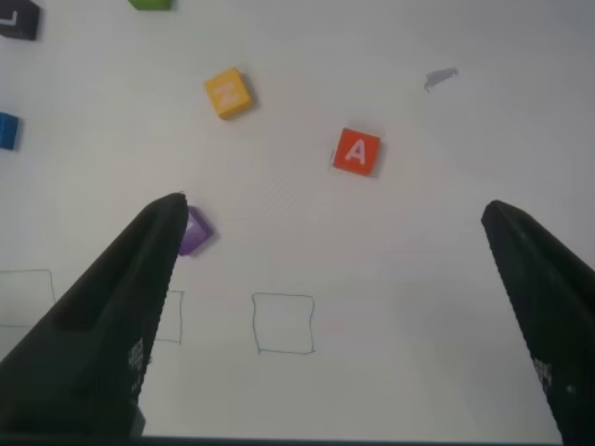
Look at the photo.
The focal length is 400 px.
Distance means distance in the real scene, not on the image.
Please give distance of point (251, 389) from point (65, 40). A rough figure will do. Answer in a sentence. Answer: The estimated distance from point (65, 40) to point (251, 389) is 34 centimeters.
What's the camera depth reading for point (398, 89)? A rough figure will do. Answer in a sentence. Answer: The range from the camera to point (398, 89) is 32 centimeters.
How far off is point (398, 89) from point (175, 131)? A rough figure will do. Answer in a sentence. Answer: Taking depth into account, point (175, 131) and point (398, 89) are 19 centimeters apart.
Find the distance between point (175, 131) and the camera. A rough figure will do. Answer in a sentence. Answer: The camera is separated from point (175, 131) by 34 centimeters.
